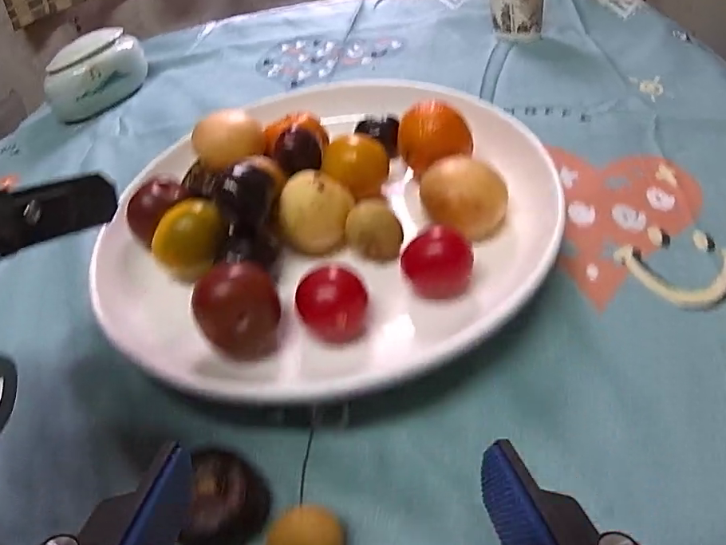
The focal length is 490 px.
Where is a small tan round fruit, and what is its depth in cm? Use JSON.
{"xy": [463, 191], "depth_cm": 22.6}
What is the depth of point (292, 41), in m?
0.520
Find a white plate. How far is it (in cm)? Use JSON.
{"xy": [140, 303], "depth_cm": 24.7}
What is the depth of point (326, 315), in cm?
20.2
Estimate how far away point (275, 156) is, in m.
0.263
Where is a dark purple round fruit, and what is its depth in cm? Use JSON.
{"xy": [299, 152], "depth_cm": 25.8}
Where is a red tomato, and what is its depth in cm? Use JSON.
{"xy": [436, 264], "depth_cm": 20.8}
